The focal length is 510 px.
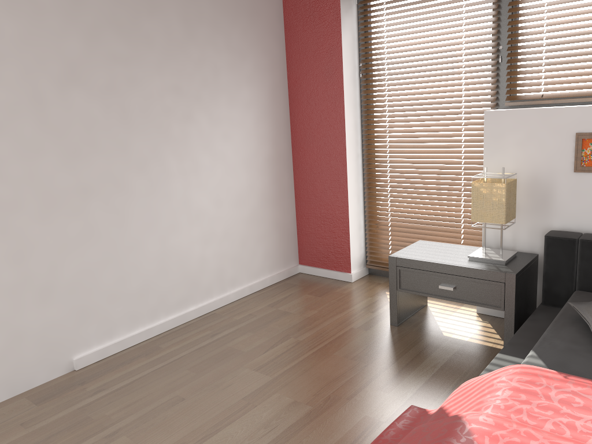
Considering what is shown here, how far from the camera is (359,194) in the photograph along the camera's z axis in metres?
3.80

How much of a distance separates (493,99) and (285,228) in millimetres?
1728

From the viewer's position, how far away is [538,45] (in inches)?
113

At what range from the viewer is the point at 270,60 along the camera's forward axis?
3665 millimetres

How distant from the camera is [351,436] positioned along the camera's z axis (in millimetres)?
2021

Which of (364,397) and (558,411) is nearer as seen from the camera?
(558,411)

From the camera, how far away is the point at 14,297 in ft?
8.01

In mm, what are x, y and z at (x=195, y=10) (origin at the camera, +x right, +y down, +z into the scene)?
(-612, -1283, 3113)

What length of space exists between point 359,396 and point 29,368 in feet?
5.30

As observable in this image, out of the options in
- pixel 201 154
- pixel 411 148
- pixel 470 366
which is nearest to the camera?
pixel 470 366

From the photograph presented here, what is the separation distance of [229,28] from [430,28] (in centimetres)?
129

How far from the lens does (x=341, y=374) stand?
2496mm

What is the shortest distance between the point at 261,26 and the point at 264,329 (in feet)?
6.75

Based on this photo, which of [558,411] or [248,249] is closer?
[558,411]

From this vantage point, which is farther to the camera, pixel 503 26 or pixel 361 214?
pixel 361 214

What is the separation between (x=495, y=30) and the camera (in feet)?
9.89

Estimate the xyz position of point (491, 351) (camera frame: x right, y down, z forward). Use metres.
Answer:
(1.00, 0.66, 2.63)

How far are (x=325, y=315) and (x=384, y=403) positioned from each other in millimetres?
1029

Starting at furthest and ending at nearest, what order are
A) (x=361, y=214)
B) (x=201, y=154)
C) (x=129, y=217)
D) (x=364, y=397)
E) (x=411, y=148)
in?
(x=361, y=214) → (x=411, y=148) → (x=201, y=154) → (x=129, y=217) → (x=364, y=397)

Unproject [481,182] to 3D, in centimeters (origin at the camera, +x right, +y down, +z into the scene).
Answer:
(101, -22, 280)

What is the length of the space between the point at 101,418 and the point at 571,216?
2.51 meters

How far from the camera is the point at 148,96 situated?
2.91 meters

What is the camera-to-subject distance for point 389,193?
374 centimetres
